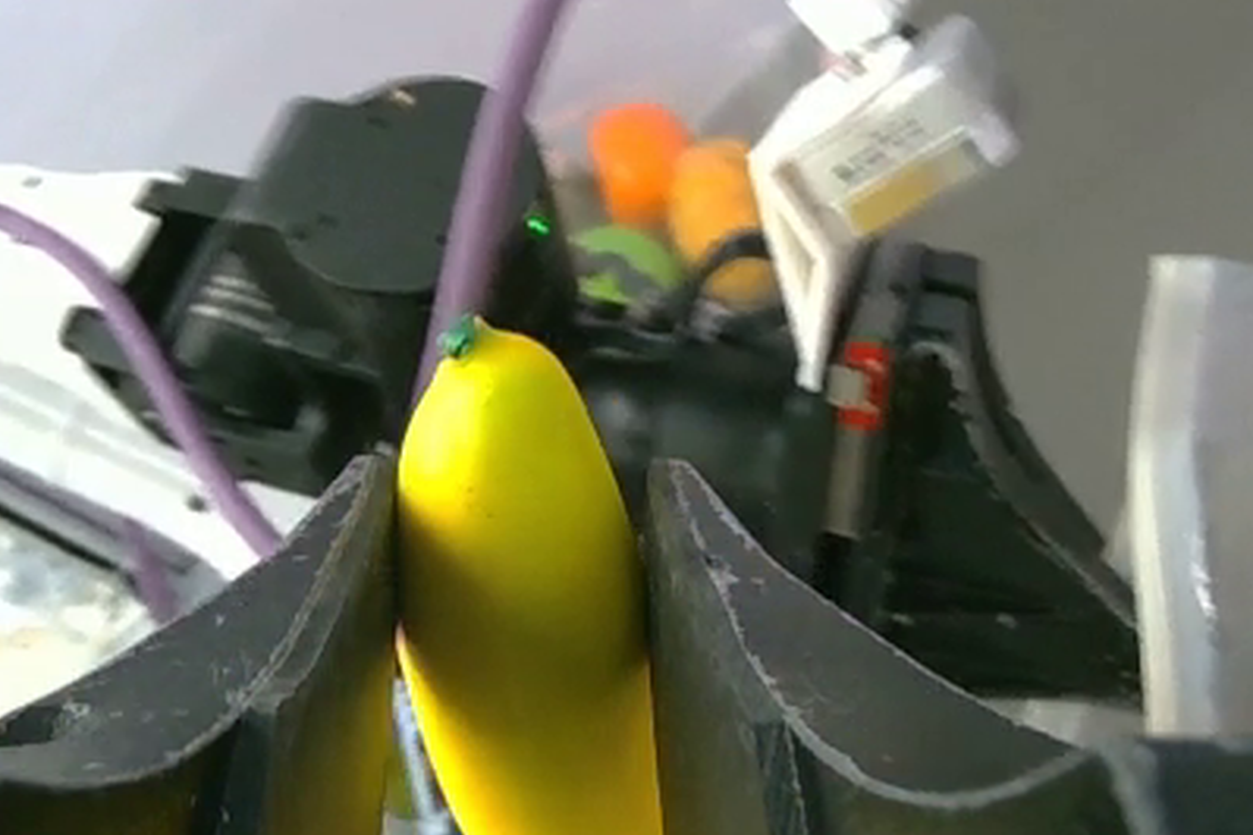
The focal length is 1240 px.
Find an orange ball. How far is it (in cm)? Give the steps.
Position in the image: (635, 139)
Edges: (595, 164), (673, 164)
Span in pixels = 673 − 595 = 78 px
Actual span ≈ 4.4 cm
Distance from the camera = focal length × actual span / span in pixels = 1240 × 4.4 / 78 = 69.9 cm
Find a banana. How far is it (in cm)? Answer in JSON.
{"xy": [522, 585], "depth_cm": 12.9}
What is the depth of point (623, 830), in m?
0.14
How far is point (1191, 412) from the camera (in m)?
0.28
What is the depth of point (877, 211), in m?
0.26
